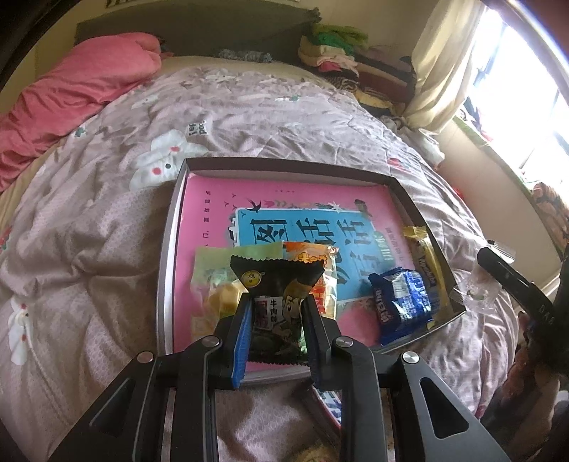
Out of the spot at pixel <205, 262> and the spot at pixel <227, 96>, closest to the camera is the spot at pixel <205, 262>.
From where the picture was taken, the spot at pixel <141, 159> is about 0.237 m away.
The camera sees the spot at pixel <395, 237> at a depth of 0.260 m.
